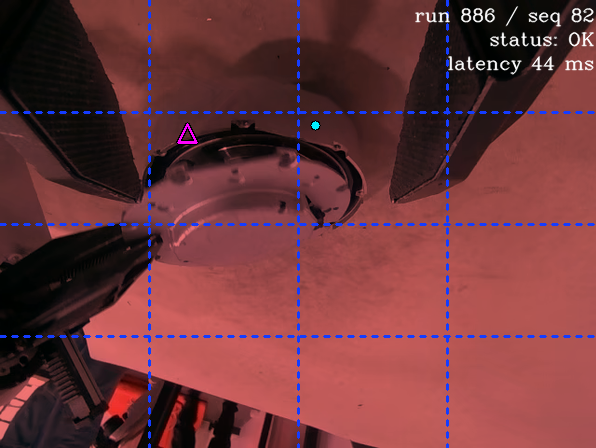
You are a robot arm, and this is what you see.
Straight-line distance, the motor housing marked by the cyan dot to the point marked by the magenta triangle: 4 cm.
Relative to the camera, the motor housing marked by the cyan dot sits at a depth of 13 cm.
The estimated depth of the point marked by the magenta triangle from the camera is 12 cm.
